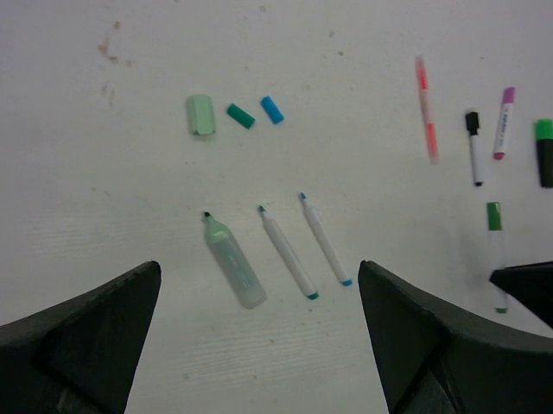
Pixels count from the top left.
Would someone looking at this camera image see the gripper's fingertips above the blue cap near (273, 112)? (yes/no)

No.

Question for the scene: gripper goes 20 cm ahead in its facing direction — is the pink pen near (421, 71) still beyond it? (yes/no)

Yes.

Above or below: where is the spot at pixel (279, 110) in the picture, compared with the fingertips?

In the picture, the spot at pixel (279, 110) is above the fingertips.

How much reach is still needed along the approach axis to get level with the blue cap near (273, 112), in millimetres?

That'd be 246 mm.

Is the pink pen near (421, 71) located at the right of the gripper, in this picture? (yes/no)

Yes.

